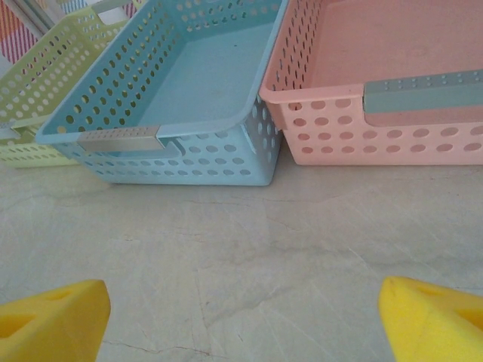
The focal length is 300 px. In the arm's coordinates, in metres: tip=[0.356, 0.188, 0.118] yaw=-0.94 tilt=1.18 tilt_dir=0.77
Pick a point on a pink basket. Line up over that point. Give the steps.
Pink basket: at (348, 58)
Spot straight below the gripper: (300, 354)
Offset right in the image ≈ 0.087 m
Offset up in the image ≈ 0.261 m
Image right, in the arm's axes = (cos(yaw), sin(yaw)) = (cos(-0.94), sin(-0.94)) = (0.590, -0.808)
Image up, in the arm's axes = (-sin(yaw), cos(yaw)) = (0.808, 0.590)
Move = offset right · image right + offset up · image up = 0.087 · (0.590, -0.808) + 0.261 · (0.808, 0.590) = (0.262, 0.084) m
New position = tip + move = (0.356, 0.188) + (0.262, 0.084) = (0.618, 0.272) m
Distance to move = √(0.262² + 0.084²) = 0.275 m
Lined up to begin with (within 0.02 m)? 0.275 ≥ 0.02, so no
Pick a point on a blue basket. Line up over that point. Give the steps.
Blue basket: at (167, 109)
Spot straight below the gripper: (300, 354)
Offset right in the image ≈ -0.127 m
Offset up in the image ≈ 0.271 m
Image right, in the arm's axes = (cos(yaw), sin(yaw)) = (cos(-0.94), sin(-0.94)) = (0.590, -0.808)
Image up, in the arm's axes = (-sin(yaw), cos(yaw)) = (0.808, 0.590)
Move = offset right · image right + offset up · image up = -0.127 · (0.590, -0.808) + 0.271 · (0.808, 0.590) = (0.144, 0.263) m
New position = tip + move = (0.356, 0.188) + (0.144, 0.263) = (0.500, 0.451) m
Distance to move = √(0.144² + 0.263²) = 0.300 m
Lined up to begin with (within 0.02 m)? 0.300 ≥ 0.02, so no
